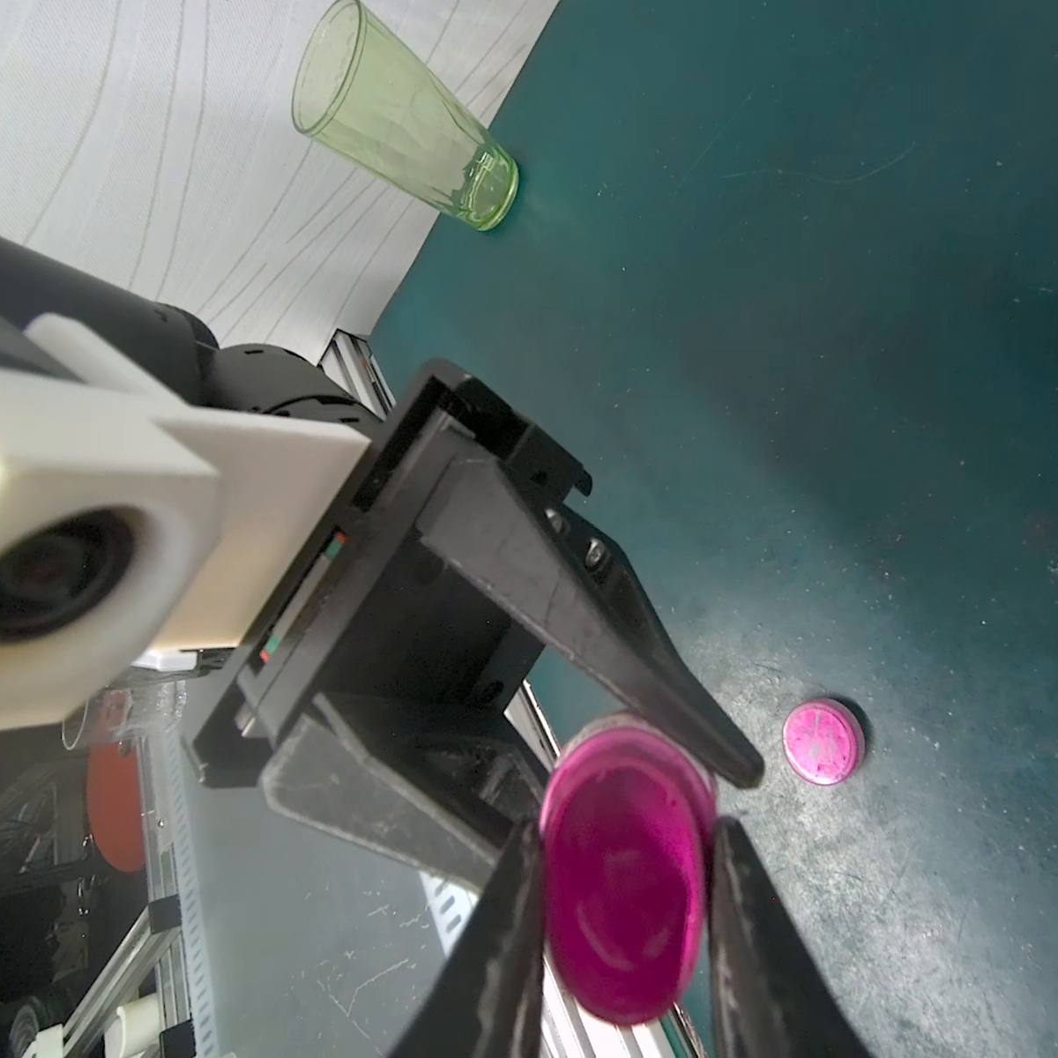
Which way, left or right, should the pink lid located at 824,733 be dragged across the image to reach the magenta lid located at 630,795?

left

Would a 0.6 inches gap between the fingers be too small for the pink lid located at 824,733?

yes

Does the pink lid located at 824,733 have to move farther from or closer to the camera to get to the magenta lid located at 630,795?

closer

